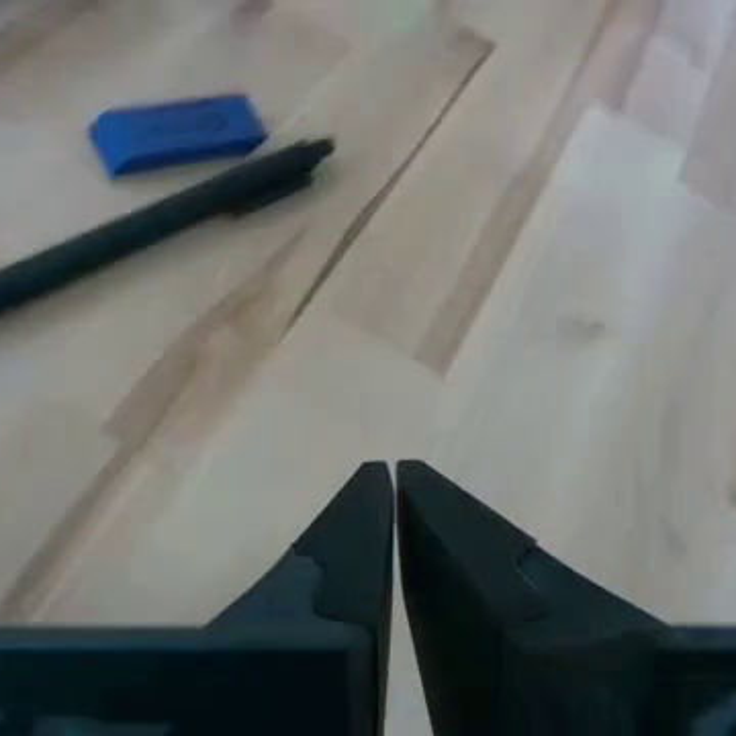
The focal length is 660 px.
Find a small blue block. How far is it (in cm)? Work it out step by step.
Location: (176, 133)
Opposite edges: (95, 147), (258, 117)
Size in pixels = sqrt((258 - 95)**2 + (147 - 117)**2) = 166 px
True size ~ 5.0 cm
Distance from the camera = focal length * true size / size in pixels = 660 * 5.0 / 166 = 19.9 cm
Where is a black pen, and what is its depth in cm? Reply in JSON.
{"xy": [93, 250], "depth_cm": 17.0}
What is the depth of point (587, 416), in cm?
18.7
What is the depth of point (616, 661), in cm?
3.9
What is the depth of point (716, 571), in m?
0.172
